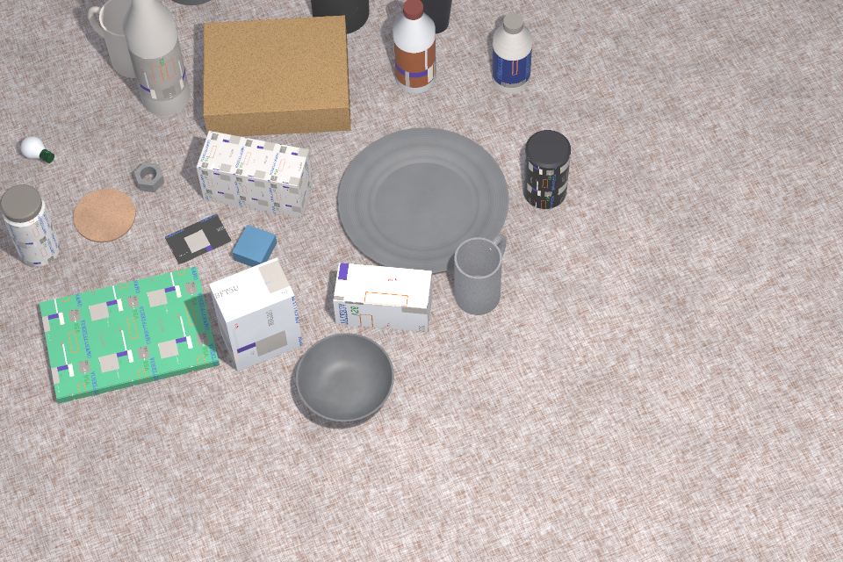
Estimate depth: the book @ (128, 335). In cm, please.
263

From this vantage point, how far off is the point at (347, 163) (cm)?
278

Tell me the distance from the viewpoint to the block @ (254, 246). In cm, please.
269

What is the depth value of the mug @ (479, 274) (cm)?
268

